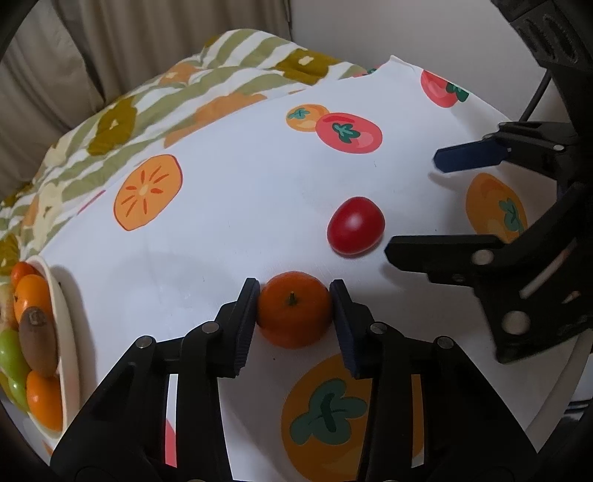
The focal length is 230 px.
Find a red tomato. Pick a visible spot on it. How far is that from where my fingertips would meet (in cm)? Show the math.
Where the fingertips would meet: pixel (294, 287), depth ≈ 13.1 cm
Red tomato: pixel (357, 226), depth ≈ 12.2 cm
Forward = object depth - fingertip depth = 12.2 - 13.1 = -0.9 cm
Right of the fingertips ≈ 3.4 cm
Down from the fingertips ≈ -3.5 cm
Straight-line distance = √(forward² + right² + down²) = √((-0.9)² + 3.4² + (-3.5)²) = 5.0 cm
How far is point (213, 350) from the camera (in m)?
0.068
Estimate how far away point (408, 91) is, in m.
0.224
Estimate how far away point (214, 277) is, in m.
0.135
